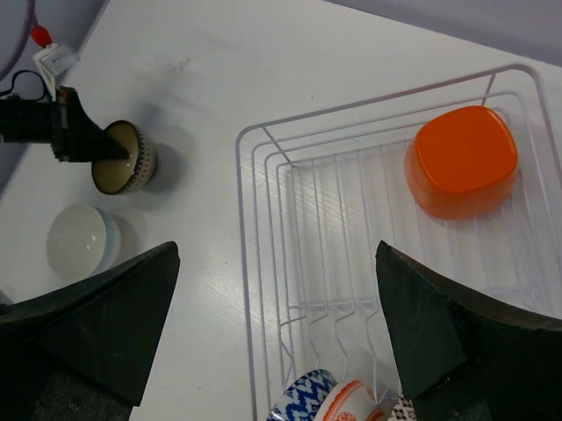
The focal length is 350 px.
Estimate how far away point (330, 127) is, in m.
0.487
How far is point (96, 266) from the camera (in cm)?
51.0
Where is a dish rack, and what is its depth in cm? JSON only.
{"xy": [325, 193], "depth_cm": 47.4}
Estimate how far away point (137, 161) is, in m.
0.509
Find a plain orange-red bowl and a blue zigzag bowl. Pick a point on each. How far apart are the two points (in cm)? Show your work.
Plain orange-red bowl: pixel (461, 161), depth: about 33.1 cm
Blue zigzag bowl: pixel (299, 403), depth: about 32.7 cm
Offset across the image: about 27.9 cm
Depth offset = 33.1 - 32.7 = 0.4 cm
Total distance = sqrt(offset across the image^2 + depth offset^2) = sqrt(27.9^2 + 0.4^2) = 27.9 cm
